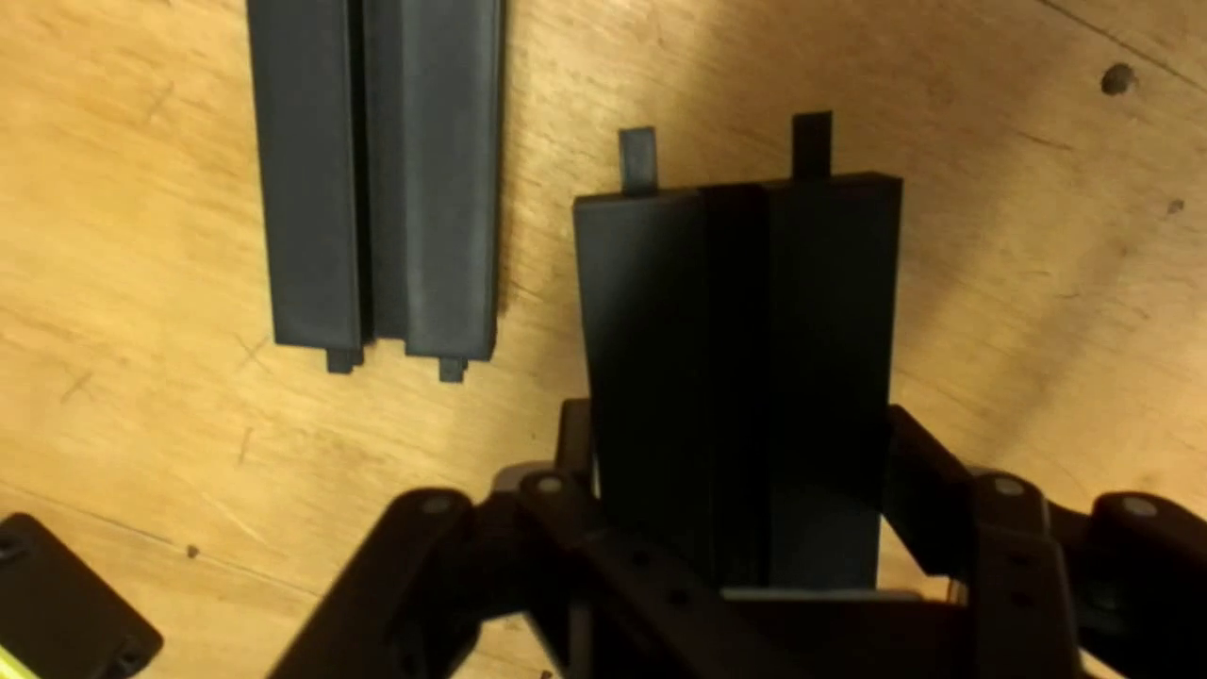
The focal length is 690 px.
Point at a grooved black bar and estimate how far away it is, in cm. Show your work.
Position in the image: (304, 31)
Endpoints: (262, 185), (357, 181)
Span in pixels = √((357 − 262)² + (185 − 181)²) = 95 px
Real span ≈ 2.9 cm
Depth = focal length × real span / span in pixels = 690 × 2.9 / 95 = 21.1 cm
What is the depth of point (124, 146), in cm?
22.5
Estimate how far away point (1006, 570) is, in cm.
9.2
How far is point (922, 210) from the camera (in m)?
0.233
